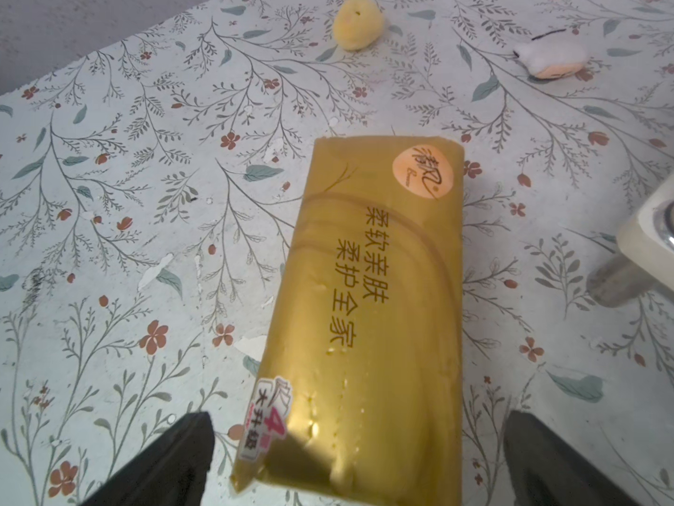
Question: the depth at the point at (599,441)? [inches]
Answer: 6.1 inches

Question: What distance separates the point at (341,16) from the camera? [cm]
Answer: 31.5 centimetres

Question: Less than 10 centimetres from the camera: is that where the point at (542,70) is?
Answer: No

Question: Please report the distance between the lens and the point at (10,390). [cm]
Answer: 21.4 centimetres

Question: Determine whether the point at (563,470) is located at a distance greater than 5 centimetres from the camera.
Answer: Yes

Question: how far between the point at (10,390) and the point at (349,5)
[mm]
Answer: 394 millimetres

